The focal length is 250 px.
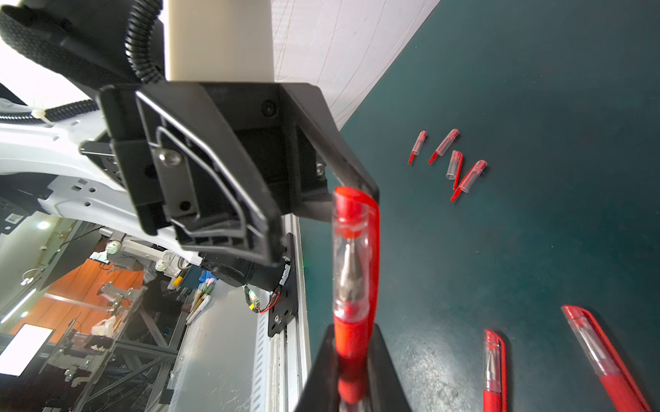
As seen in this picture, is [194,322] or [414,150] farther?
[194,322]

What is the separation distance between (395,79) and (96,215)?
570mm

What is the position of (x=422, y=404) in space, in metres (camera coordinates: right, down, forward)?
(0.075, 0.149, 0.200)

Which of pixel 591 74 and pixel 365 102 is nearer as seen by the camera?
pixel 591 74

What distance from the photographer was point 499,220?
0.219 metres

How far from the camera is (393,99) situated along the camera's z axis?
49.8 centimetres

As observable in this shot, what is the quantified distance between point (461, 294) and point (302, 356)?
0.732 ft

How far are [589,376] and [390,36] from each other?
2.174 ft

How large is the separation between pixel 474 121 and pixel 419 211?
0.417 feet

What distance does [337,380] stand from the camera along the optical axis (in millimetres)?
72

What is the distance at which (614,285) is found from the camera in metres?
0.145

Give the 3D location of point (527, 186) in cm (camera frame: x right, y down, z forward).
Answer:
(18.0, -1.6, 21.4)

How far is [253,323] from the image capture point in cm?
49.1

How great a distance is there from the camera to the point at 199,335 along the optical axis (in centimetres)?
68.9

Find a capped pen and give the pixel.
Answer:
[350,250]

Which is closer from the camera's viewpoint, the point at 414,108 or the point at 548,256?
the point at 548,256

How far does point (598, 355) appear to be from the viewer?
0.137m

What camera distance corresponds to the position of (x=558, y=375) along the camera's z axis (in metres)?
0.148
